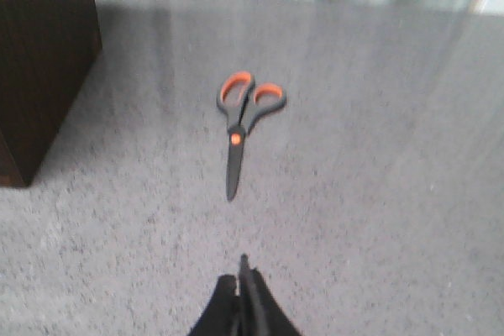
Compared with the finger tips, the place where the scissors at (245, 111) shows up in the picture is higher.
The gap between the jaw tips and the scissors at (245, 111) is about 14.3 inches.
